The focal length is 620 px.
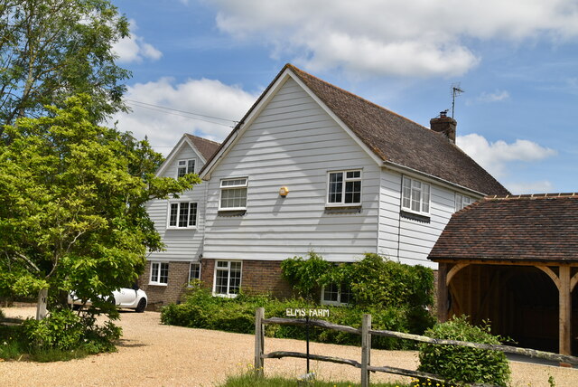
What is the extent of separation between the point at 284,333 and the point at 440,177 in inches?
342

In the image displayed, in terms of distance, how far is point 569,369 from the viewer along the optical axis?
15.2 m

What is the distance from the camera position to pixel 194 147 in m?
33.5

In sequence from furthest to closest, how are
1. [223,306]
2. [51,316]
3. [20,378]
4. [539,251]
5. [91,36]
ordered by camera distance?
[91,36] > [223,306] > [539,251] > [51,316] > [20,378]

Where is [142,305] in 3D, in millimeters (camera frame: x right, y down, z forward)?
(-6972, 5299, 29328)

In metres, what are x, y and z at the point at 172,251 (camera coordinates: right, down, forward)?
(-6.26, 3.12, 33.03)

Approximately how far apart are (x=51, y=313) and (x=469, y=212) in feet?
42.0

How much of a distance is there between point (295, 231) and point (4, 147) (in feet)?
34.6

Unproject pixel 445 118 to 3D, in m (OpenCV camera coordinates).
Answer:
(8.33, -3.96, 32.81)

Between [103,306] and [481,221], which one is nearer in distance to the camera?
[103,306]

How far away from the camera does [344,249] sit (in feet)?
69.1

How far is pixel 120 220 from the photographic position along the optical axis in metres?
14.9

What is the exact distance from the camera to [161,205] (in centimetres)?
3447

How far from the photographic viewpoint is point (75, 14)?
87.9 feet

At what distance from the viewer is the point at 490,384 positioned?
28.1 feet

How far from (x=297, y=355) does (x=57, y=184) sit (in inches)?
300

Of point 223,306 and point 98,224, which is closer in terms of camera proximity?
point 98,224

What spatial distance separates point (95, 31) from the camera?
27000 millimetres

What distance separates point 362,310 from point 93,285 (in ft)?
28.4

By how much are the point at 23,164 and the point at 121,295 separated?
14.4 m

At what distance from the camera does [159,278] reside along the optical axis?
33500mm

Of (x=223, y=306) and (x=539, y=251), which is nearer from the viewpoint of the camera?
(x=539, y=251)

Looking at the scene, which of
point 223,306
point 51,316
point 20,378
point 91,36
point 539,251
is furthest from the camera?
point 91,36
